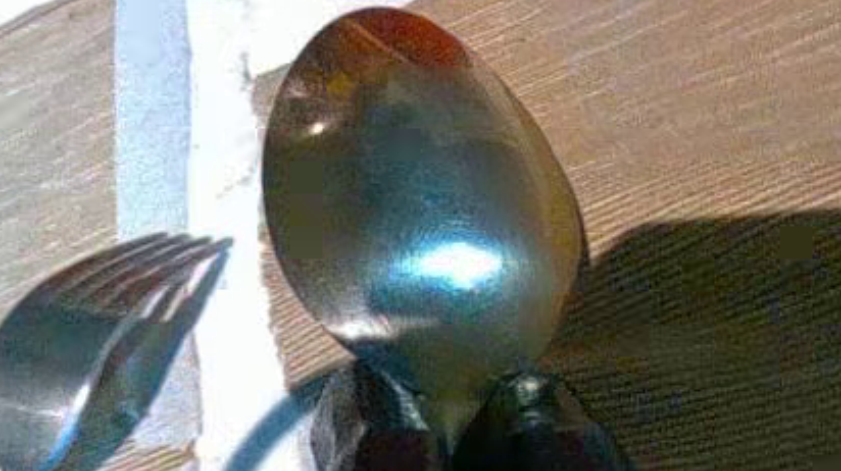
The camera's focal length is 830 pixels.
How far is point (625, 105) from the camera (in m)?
0.132
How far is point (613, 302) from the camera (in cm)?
11.3
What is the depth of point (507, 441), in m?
0.086
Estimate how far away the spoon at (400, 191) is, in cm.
10.7
